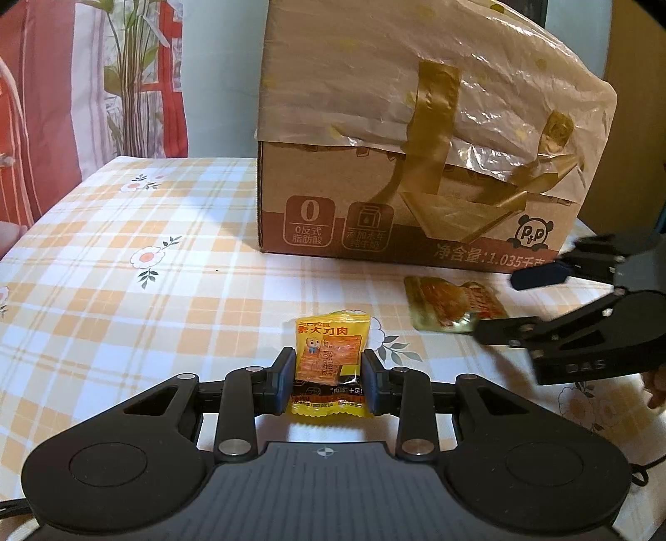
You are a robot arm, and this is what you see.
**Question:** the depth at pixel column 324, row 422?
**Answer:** 13.9 cm

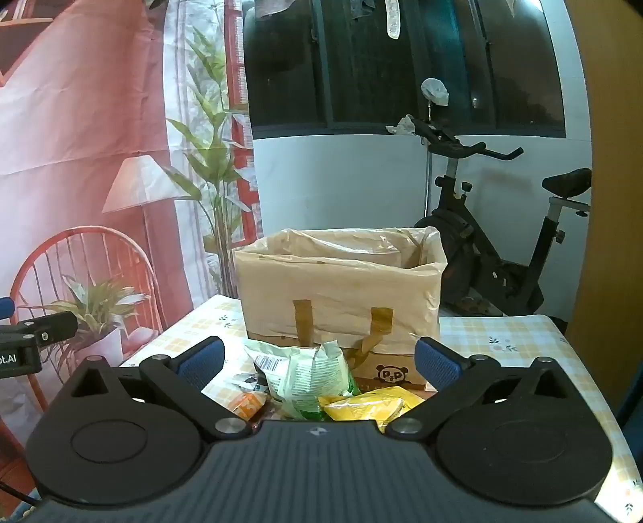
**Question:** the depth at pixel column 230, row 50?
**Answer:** 79.8 cm

